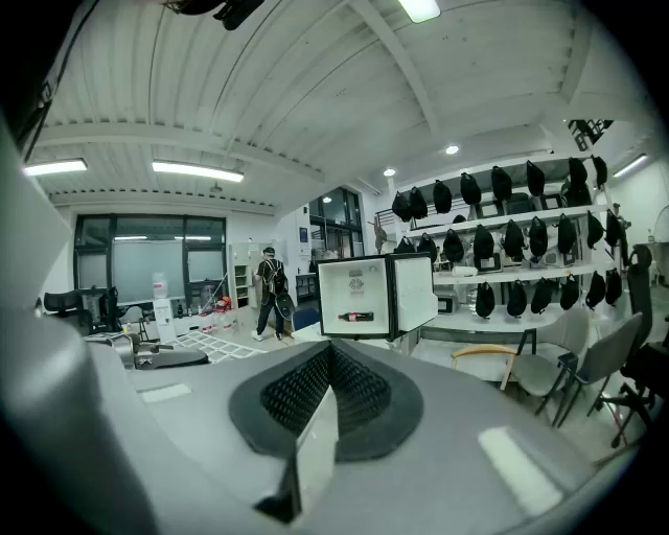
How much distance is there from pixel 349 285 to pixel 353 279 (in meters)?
0.059

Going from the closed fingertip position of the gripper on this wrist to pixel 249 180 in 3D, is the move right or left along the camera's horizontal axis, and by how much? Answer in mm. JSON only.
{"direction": "left", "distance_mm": 1712}

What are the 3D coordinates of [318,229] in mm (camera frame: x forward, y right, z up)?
(5520, -516, 1219)

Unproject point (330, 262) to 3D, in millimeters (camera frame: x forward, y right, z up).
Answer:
(1007, -13, 5)

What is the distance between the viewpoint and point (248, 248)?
133.95 inches

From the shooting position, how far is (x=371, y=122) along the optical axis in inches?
67.39

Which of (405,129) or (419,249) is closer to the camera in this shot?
(419,249)

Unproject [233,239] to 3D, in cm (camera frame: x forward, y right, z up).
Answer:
(363.0, -253.5, 60.8)

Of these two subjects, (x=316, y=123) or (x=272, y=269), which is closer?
(x=316, y=123)

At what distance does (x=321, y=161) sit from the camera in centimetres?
259.2

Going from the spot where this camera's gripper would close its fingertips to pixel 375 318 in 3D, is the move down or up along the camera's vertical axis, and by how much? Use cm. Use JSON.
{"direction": "down", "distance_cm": 35.2}

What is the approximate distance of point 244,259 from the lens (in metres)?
3.327

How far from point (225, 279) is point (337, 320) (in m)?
3.607

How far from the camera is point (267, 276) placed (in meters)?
2.613

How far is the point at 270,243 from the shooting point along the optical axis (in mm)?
3979

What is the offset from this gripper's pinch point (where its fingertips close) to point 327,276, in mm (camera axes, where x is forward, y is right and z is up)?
(1028, -30, -40)

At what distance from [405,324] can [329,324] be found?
501 mm

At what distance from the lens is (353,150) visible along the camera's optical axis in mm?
2323

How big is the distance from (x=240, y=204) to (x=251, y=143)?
2.189 m

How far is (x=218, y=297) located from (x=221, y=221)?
1975 mm

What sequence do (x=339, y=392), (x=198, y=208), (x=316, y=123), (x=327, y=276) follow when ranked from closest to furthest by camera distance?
(x=339, y=392) < (x=327, y=276) < (x=316, y=123) < (x=198, y=208)

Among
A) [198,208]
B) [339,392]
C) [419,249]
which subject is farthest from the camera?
[198,208]

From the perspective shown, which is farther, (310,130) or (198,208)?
(198,208)

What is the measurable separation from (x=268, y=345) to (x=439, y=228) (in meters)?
3.140

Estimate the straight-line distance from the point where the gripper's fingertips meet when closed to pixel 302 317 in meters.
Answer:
1.525

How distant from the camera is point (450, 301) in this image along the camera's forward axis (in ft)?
4.529

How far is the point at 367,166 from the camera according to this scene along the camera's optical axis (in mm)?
2552
